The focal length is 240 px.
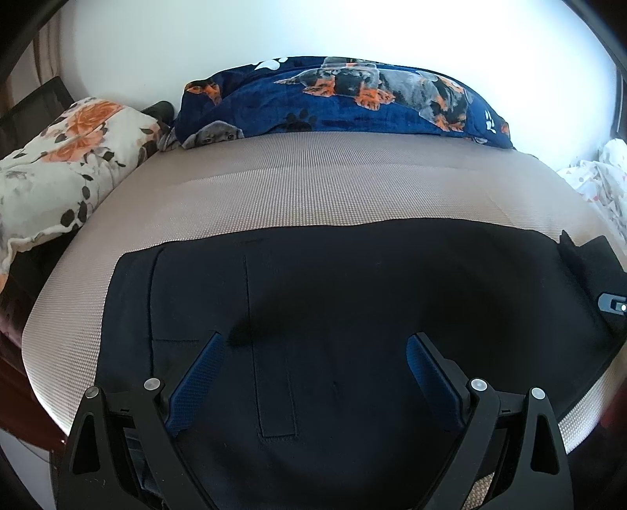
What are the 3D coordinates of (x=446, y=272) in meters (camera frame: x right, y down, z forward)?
(0.084, 0.004, 0.137)

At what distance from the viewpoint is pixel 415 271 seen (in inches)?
5.36

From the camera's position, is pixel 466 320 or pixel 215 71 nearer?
pixel 466 320

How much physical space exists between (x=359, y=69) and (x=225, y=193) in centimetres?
39.2

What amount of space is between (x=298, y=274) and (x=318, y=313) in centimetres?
2.5

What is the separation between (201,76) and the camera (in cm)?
42.2

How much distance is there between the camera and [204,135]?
38.8cm

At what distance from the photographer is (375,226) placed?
153mm

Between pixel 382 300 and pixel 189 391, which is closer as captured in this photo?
pixel 189 391

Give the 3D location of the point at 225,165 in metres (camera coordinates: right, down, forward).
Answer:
(-0.134, -0.151, 0.323)

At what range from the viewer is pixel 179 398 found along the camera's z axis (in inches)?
2.44

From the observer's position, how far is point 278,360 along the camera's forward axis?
0.113 m

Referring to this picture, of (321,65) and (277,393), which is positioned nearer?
(277,393)

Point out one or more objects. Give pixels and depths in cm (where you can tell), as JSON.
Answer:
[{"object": "floral pillow", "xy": [62, 157]}, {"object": "blue dog-print blanket", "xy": [352, 102], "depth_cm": 37.7}, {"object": "beige mattress", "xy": [313, 184], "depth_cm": 27.0}]

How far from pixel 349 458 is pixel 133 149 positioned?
595 mm

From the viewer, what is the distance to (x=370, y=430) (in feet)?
0.307

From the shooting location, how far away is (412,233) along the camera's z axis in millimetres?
151

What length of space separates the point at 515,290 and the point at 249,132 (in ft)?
1.553
